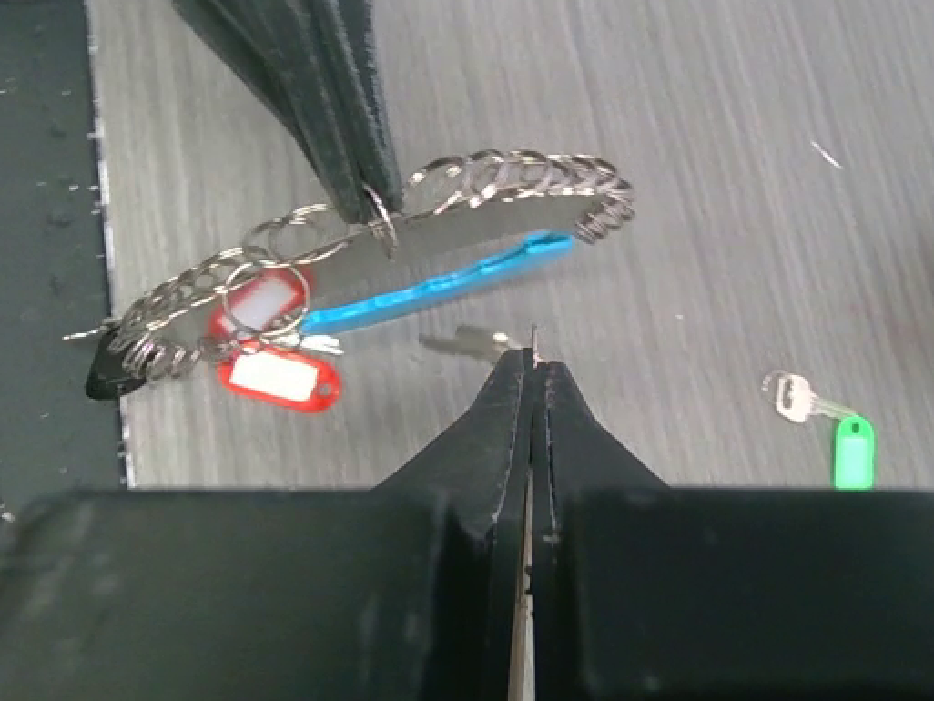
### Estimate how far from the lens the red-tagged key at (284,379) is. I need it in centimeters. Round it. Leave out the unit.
29

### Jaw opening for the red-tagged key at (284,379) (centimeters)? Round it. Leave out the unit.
2

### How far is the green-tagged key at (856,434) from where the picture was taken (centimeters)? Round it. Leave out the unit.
37

